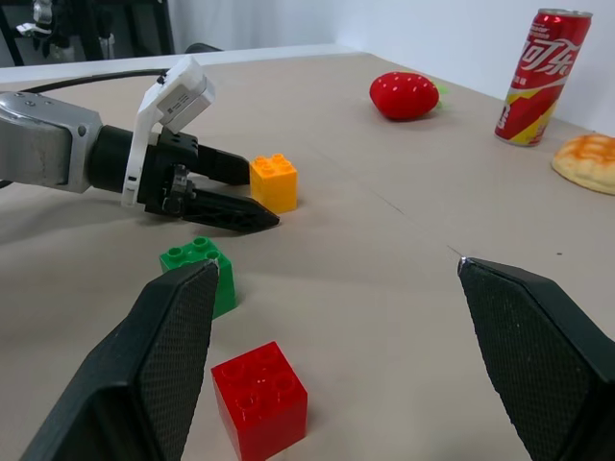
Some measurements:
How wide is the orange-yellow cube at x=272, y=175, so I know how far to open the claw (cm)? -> It's about 3.9 centimeters across.
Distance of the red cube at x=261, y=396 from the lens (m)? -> Roughly 0.153 meters.
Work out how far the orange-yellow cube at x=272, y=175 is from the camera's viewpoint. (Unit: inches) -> I'd estimate 11.9 inches.
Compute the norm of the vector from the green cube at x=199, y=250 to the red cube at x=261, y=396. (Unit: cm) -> It's about 9.6 centimeters.
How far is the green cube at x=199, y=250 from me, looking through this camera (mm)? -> I'd say 218 millimeters.
